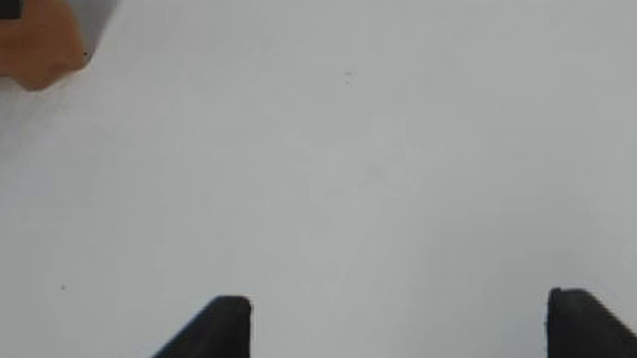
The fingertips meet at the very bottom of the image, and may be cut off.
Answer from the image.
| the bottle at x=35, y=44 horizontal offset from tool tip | left 21 cm |
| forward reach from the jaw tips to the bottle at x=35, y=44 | 34 cm |
